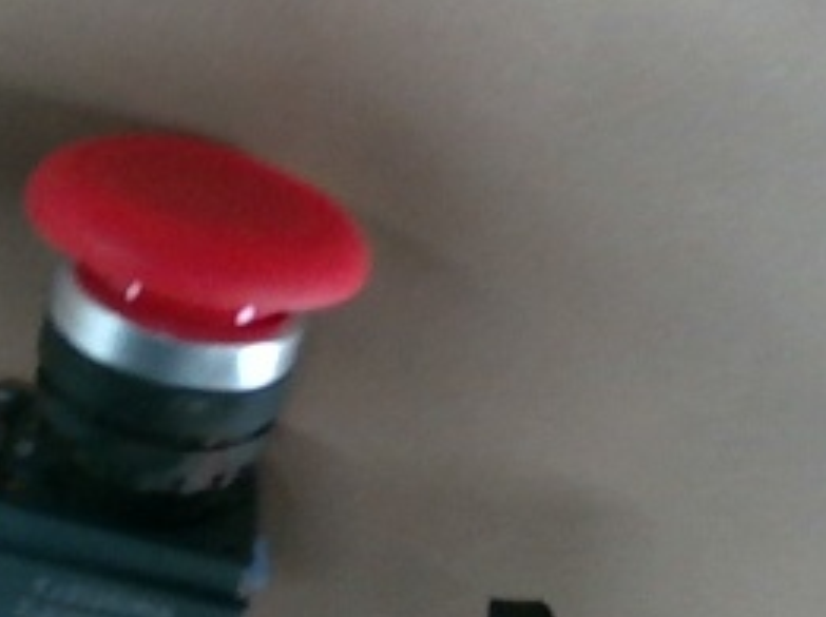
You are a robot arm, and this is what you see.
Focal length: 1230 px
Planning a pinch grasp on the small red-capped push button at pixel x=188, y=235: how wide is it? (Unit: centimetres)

approximately 3.7 cm

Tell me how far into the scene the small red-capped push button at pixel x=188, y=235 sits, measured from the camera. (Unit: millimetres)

approximately 135 mm

